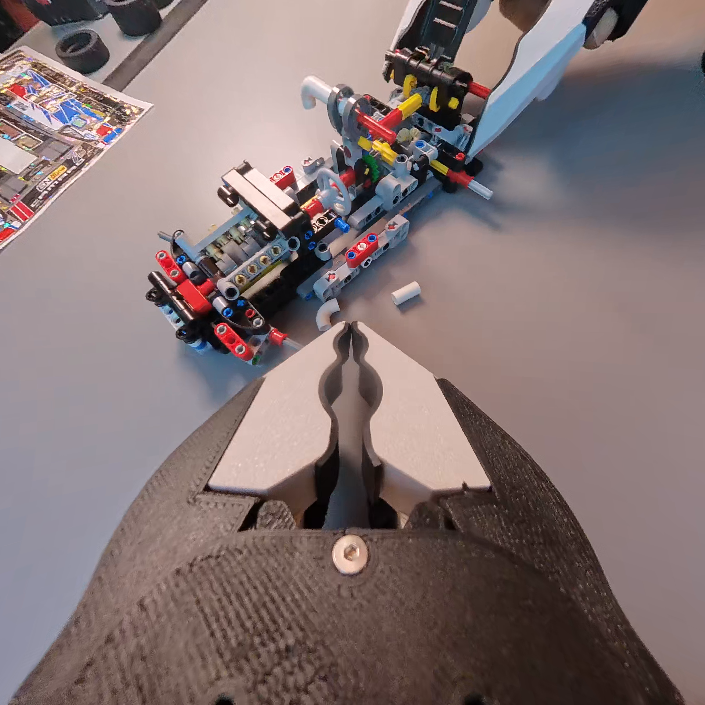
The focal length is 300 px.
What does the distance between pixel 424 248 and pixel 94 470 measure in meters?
0.229

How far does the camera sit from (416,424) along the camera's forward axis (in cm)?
8.0

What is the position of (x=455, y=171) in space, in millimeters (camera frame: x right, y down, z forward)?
(63, -112, 183)

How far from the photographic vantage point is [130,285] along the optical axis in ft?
0.654

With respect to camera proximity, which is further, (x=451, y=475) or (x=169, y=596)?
(x=451, y=475)

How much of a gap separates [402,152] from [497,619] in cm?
21.1

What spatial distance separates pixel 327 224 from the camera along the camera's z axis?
16.5 centimetres

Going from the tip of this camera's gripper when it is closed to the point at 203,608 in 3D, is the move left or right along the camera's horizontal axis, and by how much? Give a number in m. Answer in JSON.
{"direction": "left", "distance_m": 0.022}

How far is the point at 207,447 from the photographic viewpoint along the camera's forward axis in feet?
0.240

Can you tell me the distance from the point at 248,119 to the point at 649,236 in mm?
298

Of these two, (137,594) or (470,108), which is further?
(470,108)

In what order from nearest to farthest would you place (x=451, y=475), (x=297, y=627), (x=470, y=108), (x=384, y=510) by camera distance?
1. (x=297, y=627)
2. (x=451, y=475)
3. (x=384, y=510)
4. (x=470, y=108)

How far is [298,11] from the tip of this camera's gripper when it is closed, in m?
0.350

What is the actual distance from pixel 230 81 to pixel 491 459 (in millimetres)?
356

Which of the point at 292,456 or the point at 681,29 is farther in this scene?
the point at 681,29

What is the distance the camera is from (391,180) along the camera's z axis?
0.173 m

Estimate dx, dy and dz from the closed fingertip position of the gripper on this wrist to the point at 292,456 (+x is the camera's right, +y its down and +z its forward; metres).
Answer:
(-0.014, 0.040, -0.082)

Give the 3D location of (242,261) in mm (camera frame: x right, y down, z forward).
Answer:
(-59, -49, 160)

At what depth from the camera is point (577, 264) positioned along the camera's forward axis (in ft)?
0.577

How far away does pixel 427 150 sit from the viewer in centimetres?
18.0

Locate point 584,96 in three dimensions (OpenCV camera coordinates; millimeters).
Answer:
(171, -189, 219)

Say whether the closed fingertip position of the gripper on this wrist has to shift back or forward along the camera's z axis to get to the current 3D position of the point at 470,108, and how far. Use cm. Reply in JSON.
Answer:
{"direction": "forward", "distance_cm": 7.0}

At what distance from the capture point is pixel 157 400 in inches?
6.73

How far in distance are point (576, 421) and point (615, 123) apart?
217mm

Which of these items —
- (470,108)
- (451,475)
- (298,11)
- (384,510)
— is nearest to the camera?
(451,475)

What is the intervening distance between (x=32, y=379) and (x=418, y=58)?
0.295 metres

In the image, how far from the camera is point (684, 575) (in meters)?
0.124
